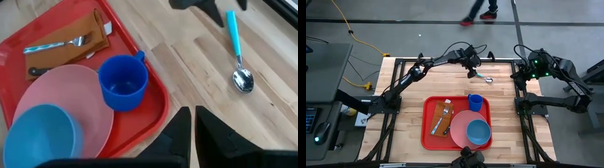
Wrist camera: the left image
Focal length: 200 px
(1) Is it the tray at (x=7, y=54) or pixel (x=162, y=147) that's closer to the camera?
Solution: pixel (x=162, y=147)
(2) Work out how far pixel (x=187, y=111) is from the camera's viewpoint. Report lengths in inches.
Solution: approximately 3.8 in
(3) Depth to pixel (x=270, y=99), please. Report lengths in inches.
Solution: approximately 14.3 in
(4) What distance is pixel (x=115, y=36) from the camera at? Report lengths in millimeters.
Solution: approximately 515 mm
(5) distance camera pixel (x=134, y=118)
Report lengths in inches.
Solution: approximately 17.1 in
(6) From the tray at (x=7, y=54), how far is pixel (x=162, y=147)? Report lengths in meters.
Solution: approximately 0.676 m
